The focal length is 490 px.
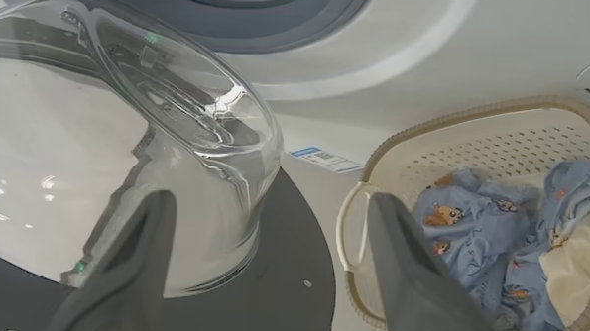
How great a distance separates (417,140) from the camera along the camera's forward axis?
586 mm

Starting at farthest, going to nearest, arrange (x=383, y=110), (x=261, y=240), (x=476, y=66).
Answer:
(x=383, y=110) > (x=476, y=66) > (x=261, y=240)

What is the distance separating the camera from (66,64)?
0.980 ft

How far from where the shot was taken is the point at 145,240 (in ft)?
0.289

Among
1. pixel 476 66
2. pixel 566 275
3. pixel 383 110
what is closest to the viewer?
pixel 566 275

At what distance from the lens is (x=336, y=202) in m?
0.866

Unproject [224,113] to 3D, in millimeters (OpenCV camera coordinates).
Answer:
(-50, -36, 336)

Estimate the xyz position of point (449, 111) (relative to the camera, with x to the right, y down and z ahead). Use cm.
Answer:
(16.9, -6.0, 55.5)

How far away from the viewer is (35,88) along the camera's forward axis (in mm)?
281

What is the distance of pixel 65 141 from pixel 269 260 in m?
0.165

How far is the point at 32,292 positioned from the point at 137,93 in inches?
5.37

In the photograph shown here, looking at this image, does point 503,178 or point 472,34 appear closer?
point 472,34

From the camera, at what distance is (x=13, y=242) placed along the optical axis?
245 mm

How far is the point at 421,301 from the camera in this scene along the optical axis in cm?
8.0

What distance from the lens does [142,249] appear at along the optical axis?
8.6cm

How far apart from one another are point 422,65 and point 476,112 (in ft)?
0.272

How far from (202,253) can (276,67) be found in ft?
1.025

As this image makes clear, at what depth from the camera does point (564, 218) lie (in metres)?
0.448

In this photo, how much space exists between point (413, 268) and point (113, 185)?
0.227m

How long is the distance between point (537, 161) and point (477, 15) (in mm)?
229

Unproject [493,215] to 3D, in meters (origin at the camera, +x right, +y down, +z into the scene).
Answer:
(0.205, 0.052, 0.527)

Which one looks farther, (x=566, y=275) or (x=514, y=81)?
(x=514, y=81)

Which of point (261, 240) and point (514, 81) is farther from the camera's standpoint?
point (514, 81)
